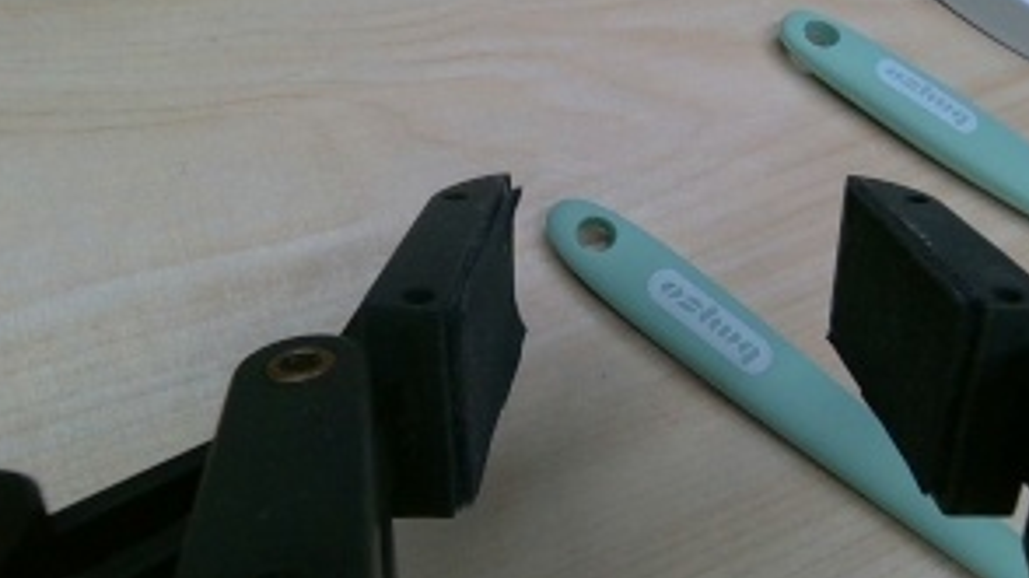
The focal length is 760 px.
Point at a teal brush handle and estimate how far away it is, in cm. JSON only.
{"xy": [673, 303], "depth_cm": 12.8}
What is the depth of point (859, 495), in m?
0.13
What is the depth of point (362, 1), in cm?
15.1
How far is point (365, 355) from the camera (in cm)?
7.3
